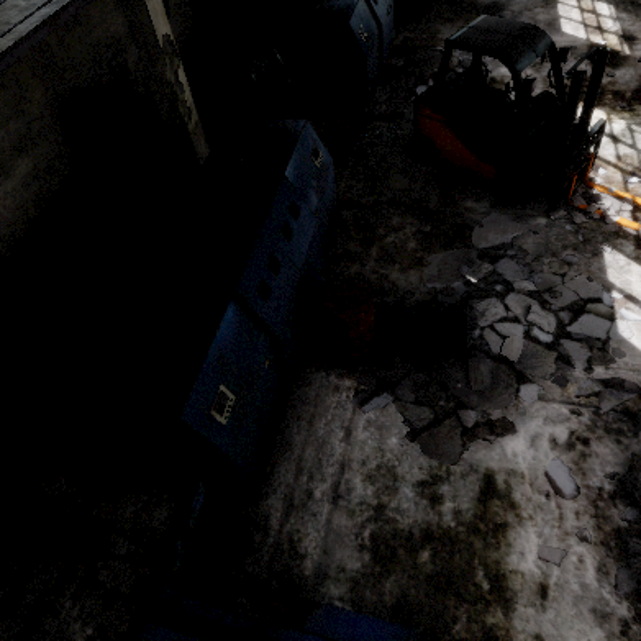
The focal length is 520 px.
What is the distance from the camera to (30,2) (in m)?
6.42

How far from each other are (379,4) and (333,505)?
10745 millimetres

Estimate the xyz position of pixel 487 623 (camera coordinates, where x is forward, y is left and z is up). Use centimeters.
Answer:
(543, -153, -276)

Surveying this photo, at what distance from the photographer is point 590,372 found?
6824 mm

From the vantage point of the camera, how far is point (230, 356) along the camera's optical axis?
572cm

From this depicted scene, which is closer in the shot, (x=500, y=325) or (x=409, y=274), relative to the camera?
(x=500, y=325)

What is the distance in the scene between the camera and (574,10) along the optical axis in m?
12.7

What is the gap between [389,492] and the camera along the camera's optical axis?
20.4 ft

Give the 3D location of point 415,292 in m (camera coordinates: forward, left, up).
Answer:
(7.87, -1.38, 0.46)

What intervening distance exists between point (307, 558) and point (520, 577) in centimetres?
210

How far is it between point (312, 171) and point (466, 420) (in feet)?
13.4

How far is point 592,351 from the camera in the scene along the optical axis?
6992 mm

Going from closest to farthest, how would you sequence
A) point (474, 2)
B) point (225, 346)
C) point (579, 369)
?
point (225, 346)
point (579, 369)
point (474, 2)

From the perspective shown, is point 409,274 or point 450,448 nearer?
point 450,448

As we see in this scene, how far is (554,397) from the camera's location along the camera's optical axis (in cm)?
669

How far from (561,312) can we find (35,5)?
821 cm

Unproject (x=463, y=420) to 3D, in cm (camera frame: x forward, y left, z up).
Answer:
(663, -168, -114)

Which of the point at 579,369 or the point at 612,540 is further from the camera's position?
the point at 579,369

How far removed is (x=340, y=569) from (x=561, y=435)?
2897mm

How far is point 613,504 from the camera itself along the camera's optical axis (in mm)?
5936

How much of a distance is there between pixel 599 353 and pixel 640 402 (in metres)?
0.71

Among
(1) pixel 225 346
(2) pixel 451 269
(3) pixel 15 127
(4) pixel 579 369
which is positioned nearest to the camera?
(1) pixel 225 346

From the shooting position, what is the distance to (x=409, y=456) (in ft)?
21.1
